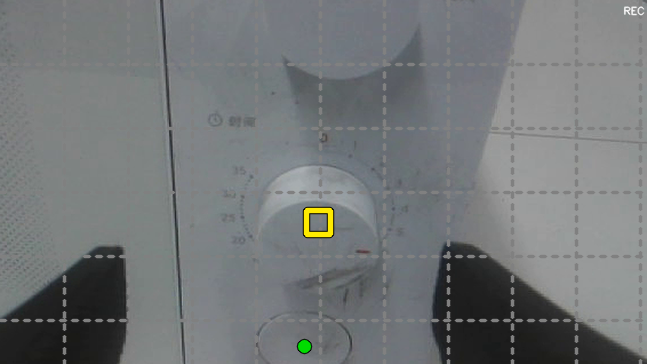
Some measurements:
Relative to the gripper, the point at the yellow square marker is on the right.
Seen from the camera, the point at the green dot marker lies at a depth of 218 millimeters.
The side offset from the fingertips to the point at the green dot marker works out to 10 millimeters to the right.
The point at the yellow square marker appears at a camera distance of 166 millimeters.
